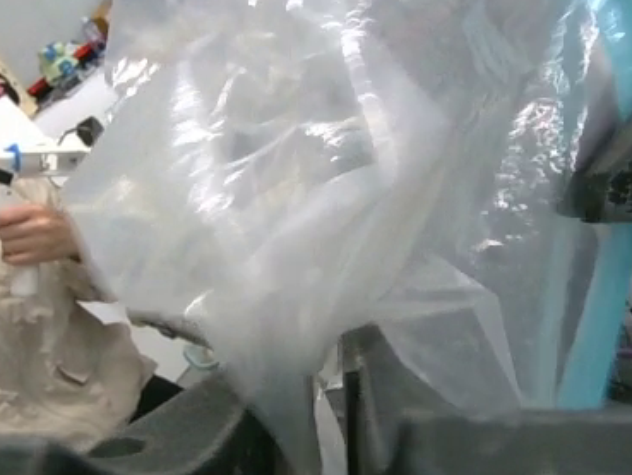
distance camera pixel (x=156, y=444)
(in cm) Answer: 7.6
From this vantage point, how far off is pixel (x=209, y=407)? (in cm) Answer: 9.0
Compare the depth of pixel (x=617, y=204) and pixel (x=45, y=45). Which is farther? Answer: pixel (x=45, y=45)
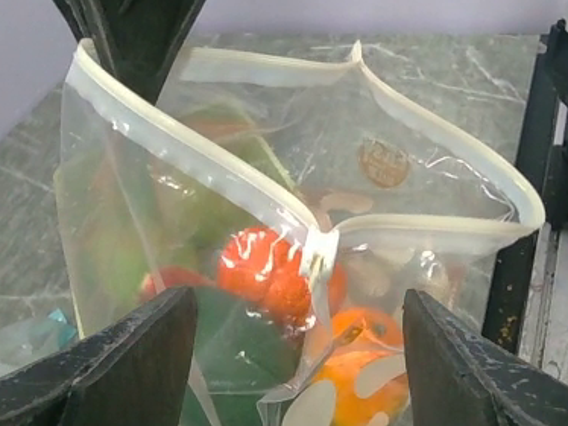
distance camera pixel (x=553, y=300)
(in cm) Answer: 48.3
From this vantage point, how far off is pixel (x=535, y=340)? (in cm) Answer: 46.3
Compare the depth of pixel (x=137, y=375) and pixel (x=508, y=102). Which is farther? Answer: pixel (x=508, y=102)
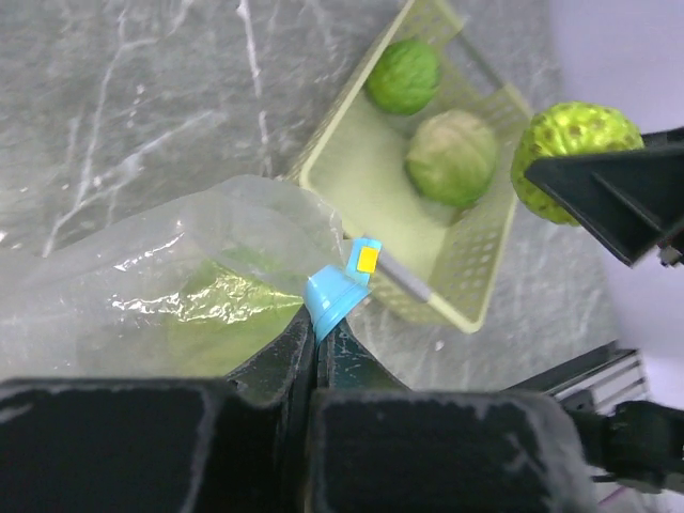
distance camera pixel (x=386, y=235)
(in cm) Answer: 43.3
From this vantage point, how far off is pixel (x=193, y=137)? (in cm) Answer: 33.7
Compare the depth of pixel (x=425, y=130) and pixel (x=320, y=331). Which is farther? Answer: pixel (x=425, y=130)
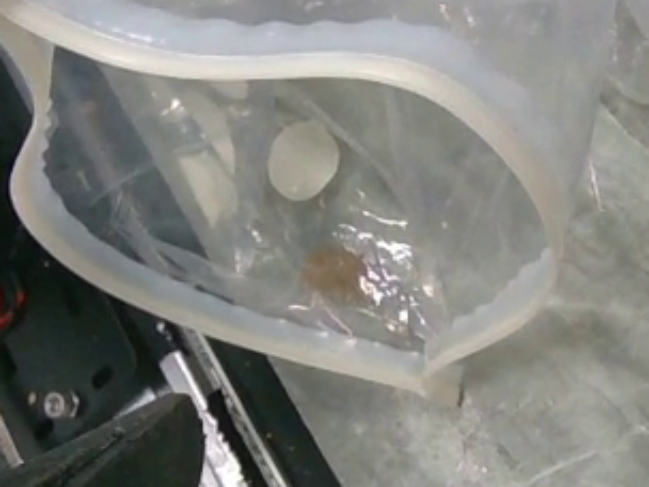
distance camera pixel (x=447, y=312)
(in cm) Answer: 27.0
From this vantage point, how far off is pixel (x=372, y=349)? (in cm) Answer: 26.1
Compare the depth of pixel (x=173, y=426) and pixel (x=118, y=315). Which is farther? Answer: pixel (x=118, y=315)
